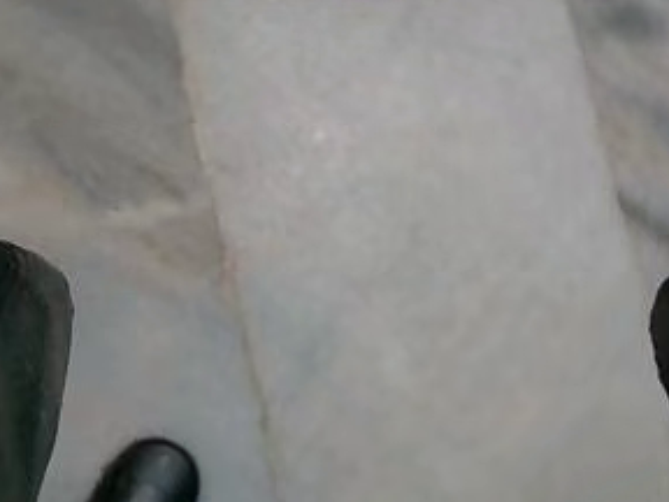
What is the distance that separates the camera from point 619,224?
0.726 meters

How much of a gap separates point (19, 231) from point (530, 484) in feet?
1.342

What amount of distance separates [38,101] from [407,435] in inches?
14.04

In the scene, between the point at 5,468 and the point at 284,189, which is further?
the point at 284,189

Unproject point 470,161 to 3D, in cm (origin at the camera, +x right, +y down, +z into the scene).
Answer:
(10.1, -6.7, 71.1)

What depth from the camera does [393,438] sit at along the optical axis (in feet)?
2.259

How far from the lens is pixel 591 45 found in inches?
28.81

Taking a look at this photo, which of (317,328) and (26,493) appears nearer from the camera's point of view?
(26,493)

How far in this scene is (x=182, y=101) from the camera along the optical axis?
680mm

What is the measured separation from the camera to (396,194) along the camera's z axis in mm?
701

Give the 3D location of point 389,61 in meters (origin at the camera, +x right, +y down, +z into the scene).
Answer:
(0.041, -0.141, 0.706)

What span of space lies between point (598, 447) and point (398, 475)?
0.151m

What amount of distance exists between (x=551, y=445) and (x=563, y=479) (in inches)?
1.04

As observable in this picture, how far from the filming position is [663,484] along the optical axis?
0.718 meters

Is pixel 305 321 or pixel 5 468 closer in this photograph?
pixel 5 468

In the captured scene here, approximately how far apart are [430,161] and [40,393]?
62.8 cm

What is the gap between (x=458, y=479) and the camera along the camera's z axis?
27.31 inches

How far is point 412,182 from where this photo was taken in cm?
70.3

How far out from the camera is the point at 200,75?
684 mm

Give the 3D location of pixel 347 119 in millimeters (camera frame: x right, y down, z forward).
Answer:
(9, -97, 698)

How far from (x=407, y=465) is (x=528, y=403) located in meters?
0.101
